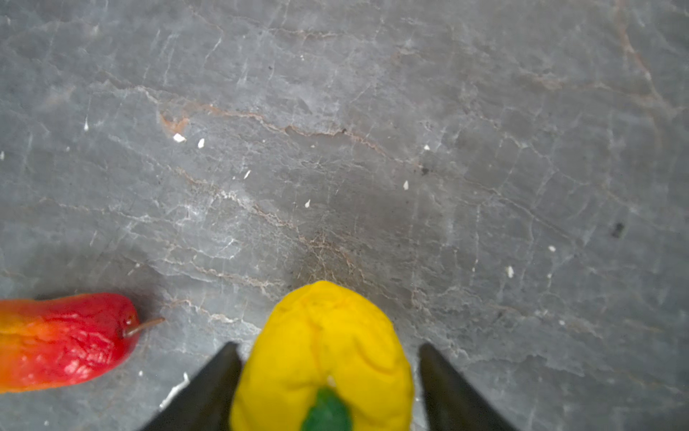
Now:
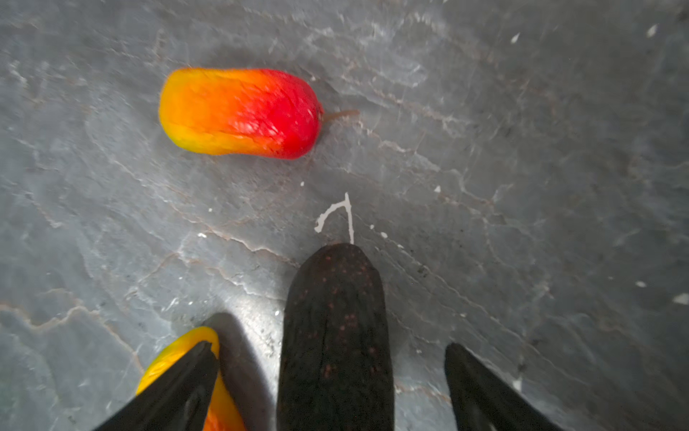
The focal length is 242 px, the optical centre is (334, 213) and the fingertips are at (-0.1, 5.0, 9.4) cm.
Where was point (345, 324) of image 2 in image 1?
out of view
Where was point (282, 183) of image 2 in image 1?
[120, 377]
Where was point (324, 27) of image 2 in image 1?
[142, 214]
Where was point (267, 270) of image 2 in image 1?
out of view
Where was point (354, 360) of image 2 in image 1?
out of view
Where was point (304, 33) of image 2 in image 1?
[122, 222]
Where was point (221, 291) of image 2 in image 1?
out of view
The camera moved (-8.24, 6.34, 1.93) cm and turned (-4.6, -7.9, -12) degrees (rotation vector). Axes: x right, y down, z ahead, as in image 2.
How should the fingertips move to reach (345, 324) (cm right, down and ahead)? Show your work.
Same point in image 1: out of view, so can't triangulate
Depth by eye ≈ 8.7 cm
Right of the camera ≈ 0.4 cm
Down from the camera ≈ 3.8 cm
From the fingertips = (right, down, depth) − fingertips = (0.4, 3.8, 8.7) − (-0.1, 5.0, 9.4) = (0.5, -1.2, -0.7) cm
Between the fingers? maybe
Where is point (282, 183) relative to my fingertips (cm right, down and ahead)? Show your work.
Same point in image 1: (120, 377)
Lens distortion: small
Without the rotation = (120, 377) rotated by (4.6, 7.9, 12) degrees = (158, 298)
Shift in x = 158 − 282 = -124 px
Pixels from centre = 158 − 334 = -176 px
Depth = (focal length × move right − pixels from centre × move ahead) ÷ shift = (242 × (-8.24) − (-176) × 1.93) ÷ (-124) = (-1994.08 − (-339.68)) ÷ (-124) = -1654.4 ÷ (-124) = 13.3 cm
Right of the camera ≈ -2.9 cm
Down from the camera ≈ -1.5 cm
From the fingertips = (right, down, depth) − fingertips = (-2.9, -1.5, 13.3) − (-0.1, 5.0, 9.4) = (-2.8, -6.5, 3.9) cm
Between the fingers? no
